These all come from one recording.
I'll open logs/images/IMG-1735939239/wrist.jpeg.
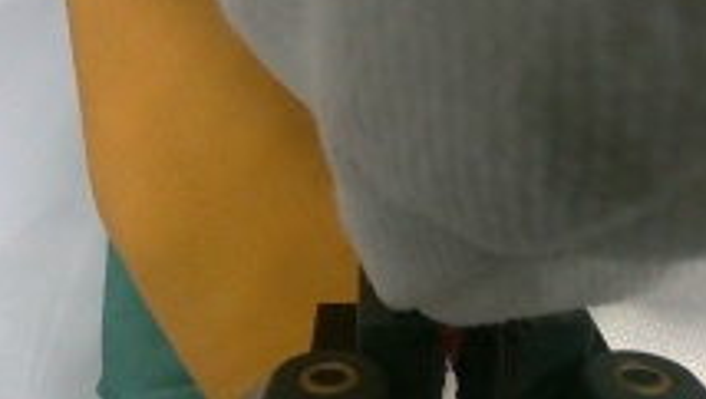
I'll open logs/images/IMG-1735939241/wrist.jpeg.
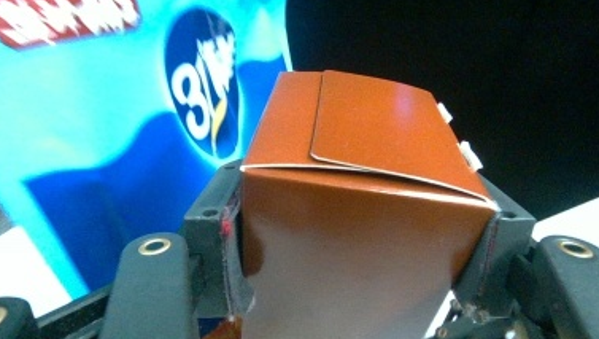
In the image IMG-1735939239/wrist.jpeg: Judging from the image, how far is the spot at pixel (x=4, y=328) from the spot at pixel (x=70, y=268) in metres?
Approximately 0.023 m.
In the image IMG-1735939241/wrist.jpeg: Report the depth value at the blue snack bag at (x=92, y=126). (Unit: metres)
Approximately 0.092 m.
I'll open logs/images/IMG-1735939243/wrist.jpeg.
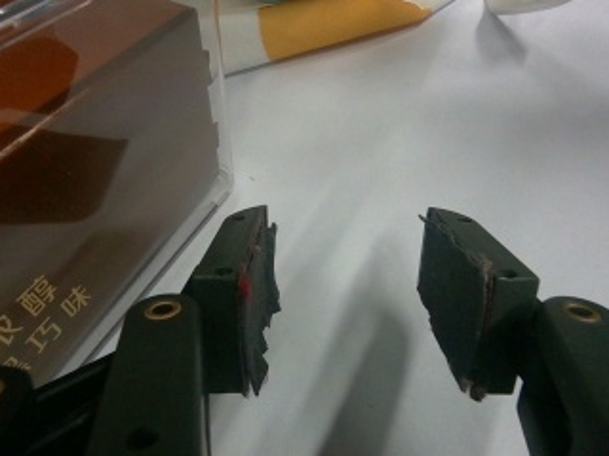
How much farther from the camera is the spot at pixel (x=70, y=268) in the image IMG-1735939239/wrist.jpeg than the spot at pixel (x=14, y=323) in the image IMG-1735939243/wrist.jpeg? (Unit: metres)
0.122 m.
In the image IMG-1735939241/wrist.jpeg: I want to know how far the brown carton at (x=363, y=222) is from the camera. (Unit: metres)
Approximately 0.076 m.
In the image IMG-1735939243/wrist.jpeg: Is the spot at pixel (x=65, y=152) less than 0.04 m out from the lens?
No.
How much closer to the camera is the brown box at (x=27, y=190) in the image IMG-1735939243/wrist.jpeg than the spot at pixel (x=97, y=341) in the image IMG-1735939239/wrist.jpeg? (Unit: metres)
0.118 m.
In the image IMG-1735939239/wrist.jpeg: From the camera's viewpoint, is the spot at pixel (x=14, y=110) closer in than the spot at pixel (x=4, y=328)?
No.
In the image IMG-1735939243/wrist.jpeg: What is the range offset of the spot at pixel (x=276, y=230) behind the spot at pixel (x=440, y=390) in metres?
Approximately 0.024 m.
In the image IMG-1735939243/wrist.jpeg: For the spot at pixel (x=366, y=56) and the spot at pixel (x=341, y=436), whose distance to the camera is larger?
The spot at pixel (x=366, y=56).
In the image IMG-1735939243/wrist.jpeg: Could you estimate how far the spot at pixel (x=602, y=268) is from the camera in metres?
Approximately 0.134 m.
